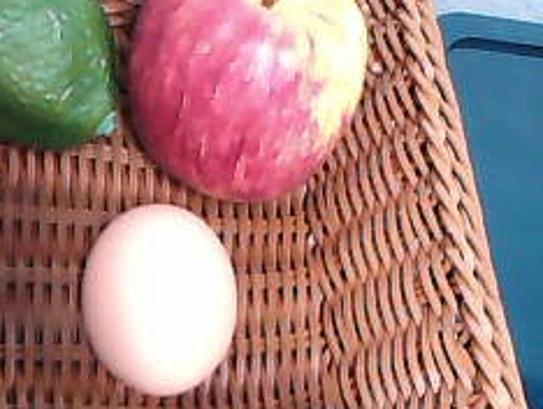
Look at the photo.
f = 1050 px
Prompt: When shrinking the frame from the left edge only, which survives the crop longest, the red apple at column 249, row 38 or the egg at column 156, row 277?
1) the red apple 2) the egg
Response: 1) the red apple

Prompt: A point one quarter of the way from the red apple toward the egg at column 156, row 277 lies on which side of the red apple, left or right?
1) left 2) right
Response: 1) left

